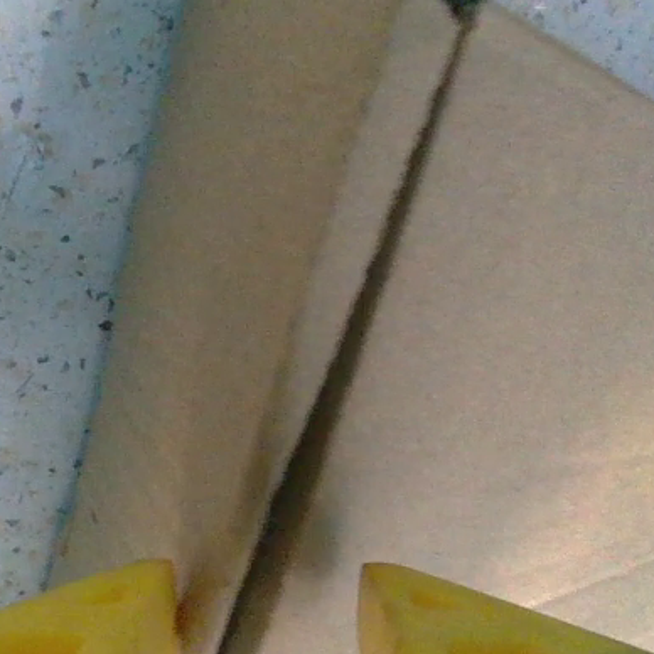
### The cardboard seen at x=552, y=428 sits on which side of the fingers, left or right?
right

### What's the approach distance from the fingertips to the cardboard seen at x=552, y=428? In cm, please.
approx. 4.6cm

